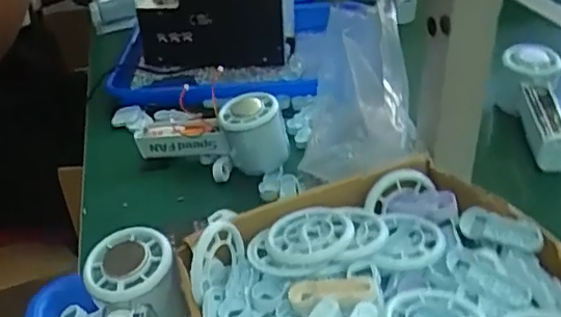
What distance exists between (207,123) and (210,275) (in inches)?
8.96

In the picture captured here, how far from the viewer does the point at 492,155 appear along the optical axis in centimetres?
65.0

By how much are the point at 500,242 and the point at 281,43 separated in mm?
445

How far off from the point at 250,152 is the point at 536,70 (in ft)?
0.960

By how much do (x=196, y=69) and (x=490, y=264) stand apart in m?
0.498

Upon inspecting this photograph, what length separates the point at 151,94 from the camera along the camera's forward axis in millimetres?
686

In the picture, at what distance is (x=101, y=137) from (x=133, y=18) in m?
0.300

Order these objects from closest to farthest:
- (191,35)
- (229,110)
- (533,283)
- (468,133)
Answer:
(533,283), (468,133), (229,110), (191,35)

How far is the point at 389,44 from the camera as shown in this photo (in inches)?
17.95

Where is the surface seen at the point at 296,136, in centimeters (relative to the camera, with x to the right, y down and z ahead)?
(1.6, -2.2, 61.7)

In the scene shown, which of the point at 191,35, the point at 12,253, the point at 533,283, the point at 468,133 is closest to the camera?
the point at 533,283

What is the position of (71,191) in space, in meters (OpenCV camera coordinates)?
(-0.269, 0.043, 0.772)

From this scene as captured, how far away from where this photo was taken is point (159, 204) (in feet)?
1.866

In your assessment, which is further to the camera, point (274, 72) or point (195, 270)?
point (274, 72)

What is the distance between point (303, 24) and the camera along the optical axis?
0.847m

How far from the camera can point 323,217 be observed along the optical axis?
15.92 inches

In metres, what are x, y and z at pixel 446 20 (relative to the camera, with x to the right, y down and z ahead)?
(0.116, -0.097, 0.427)

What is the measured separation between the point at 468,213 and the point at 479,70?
137 mm

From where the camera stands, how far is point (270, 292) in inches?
14.67

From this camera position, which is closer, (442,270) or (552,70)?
(442,270)

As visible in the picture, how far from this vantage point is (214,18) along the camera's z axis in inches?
28.37

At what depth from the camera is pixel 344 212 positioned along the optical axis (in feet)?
1.331

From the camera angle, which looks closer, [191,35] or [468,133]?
[468,133]
